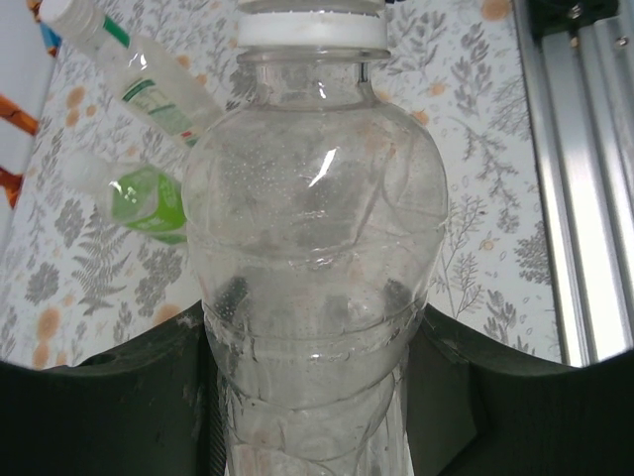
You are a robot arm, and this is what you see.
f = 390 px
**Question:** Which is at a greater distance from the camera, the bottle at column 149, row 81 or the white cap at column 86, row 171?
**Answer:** The bottle

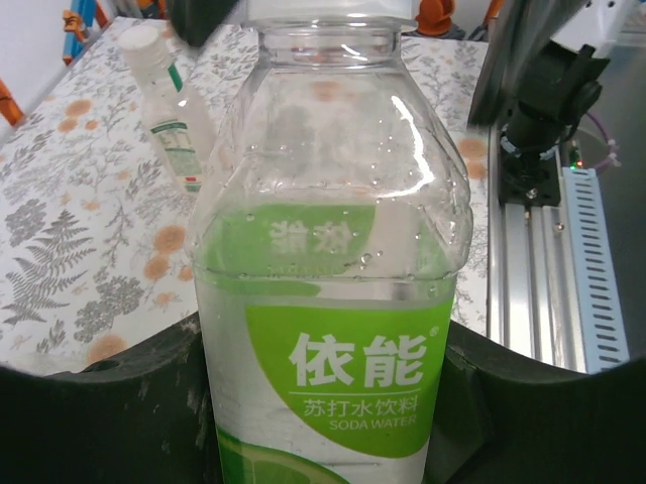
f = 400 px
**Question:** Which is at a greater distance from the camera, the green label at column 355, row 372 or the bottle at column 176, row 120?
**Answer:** The bottle

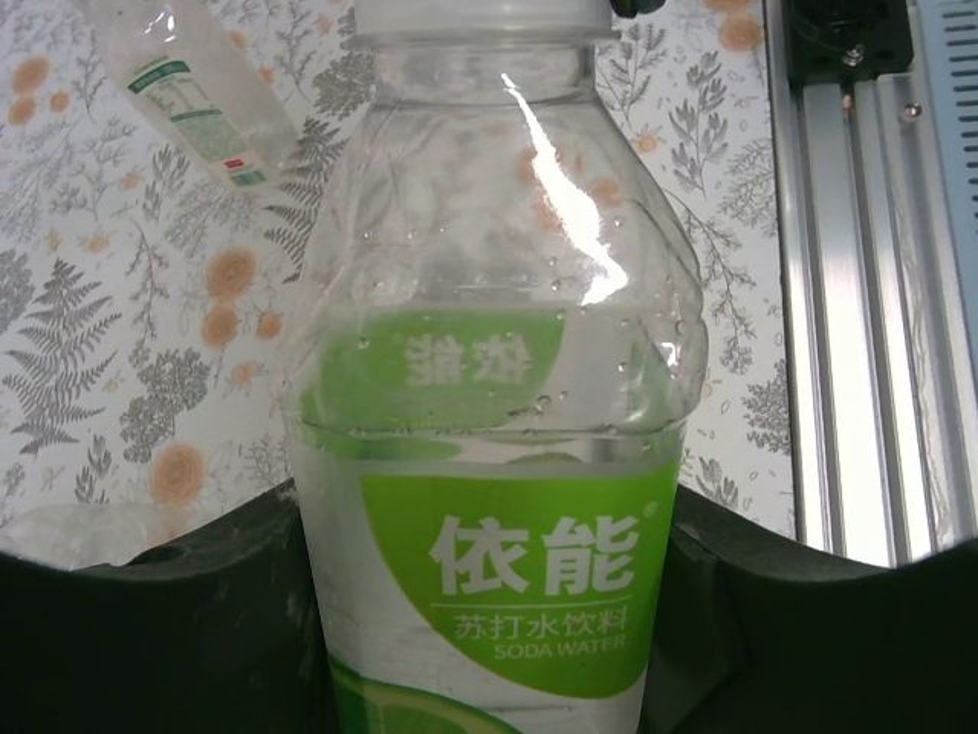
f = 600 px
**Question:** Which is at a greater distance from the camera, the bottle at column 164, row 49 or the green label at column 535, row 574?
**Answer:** The bottle

